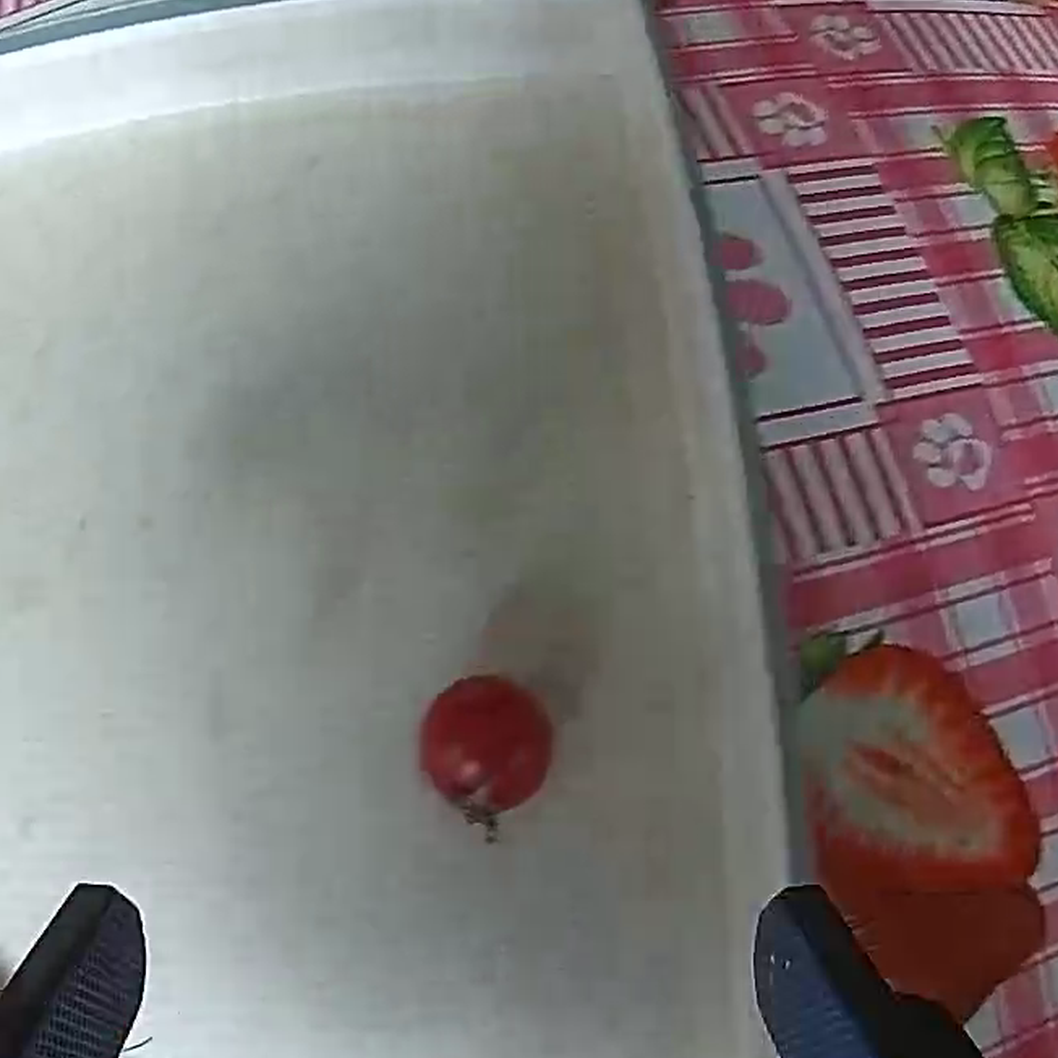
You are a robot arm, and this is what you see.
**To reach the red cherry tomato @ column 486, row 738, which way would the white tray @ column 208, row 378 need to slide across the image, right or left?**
right

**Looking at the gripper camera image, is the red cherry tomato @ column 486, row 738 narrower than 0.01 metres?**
nope

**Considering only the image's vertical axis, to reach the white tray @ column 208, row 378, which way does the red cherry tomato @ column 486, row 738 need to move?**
up

